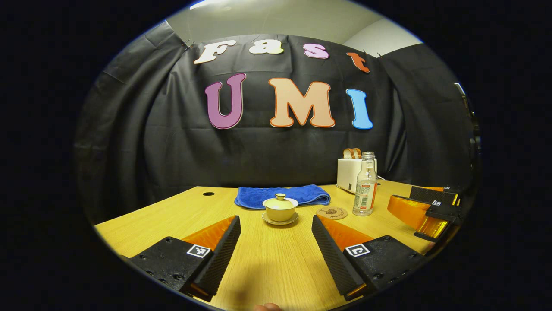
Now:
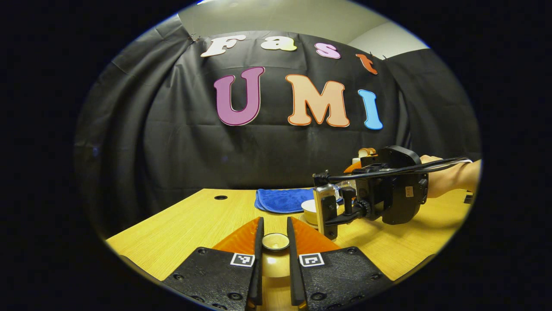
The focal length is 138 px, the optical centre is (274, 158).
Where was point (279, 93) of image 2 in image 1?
[263, 97]
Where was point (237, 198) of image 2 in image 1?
[223, 195]
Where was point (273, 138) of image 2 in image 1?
[257, 140]
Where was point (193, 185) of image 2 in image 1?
[188, 183]
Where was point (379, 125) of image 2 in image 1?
[369, 124]
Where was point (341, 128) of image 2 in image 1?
[326, 129]
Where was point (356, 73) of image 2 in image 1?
[345, 72]
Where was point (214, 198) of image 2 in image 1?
[203, 194]
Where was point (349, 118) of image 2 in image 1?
[334, 118]
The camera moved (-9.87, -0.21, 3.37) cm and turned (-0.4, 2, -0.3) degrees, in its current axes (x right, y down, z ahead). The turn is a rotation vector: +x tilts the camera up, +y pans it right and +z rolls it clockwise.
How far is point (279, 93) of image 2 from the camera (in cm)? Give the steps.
Match in image 1: (263, 97)
Lens distortion: too large to triangulate
Depth by eye ≈ 60.0 cm
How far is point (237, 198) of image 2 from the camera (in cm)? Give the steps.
Match in image 1: (223, 195)
Lens distortion: too large to triangulate
Depth by eye ≈ 50.4 cm
